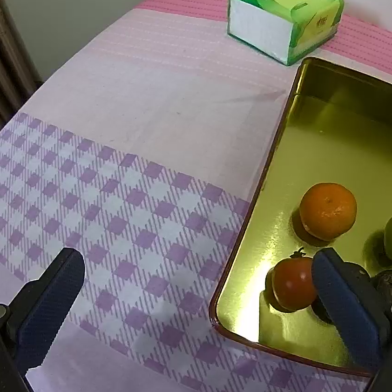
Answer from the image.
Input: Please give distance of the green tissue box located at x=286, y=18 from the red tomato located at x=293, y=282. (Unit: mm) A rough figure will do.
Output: About 251 mm.
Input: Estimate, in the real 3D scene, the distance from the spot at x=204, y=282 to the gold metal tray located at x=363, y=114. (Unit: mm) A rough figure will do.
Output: About 222 mm.
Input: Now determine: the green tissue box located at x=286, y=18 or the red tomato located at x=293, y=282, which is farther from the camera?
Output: The green tissue box.
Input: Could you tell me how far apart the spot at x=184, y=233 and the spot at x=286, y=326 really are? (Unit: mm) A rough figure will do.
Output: About 95 mm.
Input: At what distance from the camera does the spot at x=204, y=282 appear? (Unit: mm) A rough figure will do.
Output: About 185 mm.
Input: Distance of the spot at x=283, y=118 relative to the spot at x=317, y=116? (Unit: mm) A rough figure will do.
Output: About 82 mm.
